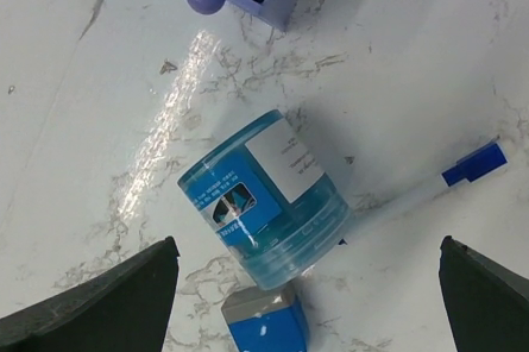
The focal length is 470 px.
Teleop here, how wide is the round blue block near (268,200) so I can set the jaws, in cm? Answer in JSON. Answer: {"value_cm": 6.2}
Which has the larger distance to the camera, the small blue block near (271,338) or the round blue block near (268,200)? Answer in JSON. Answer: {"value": "small blue block"}
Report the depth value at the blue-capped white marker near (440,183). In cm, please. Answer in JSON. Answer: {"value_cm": 26.2}
